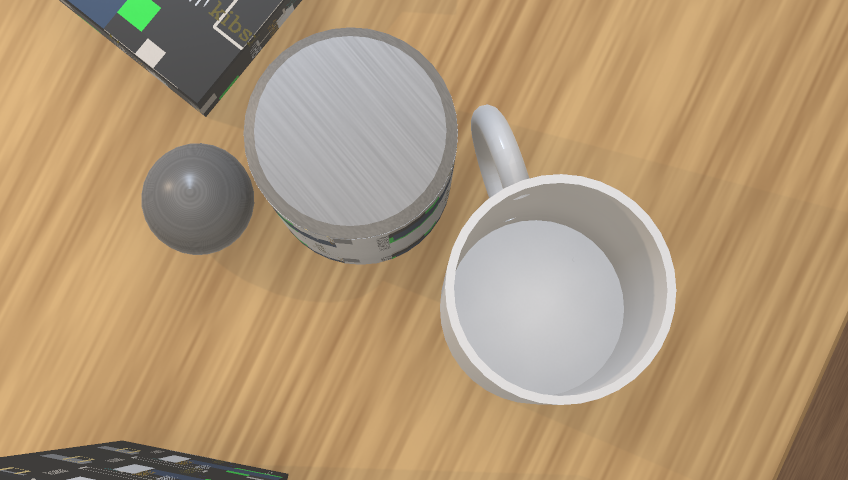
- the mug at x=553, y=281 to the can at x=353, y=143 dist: 5.4 inches
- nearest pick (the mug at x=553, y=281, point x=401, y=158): point x=401, y=158
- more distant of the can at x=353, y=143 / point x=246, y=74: point x=246, y=74
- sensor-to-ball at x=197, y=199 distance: 23.6 inches
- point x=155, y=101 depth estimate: 25.5 inches
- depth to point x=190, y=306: 25.2 inches
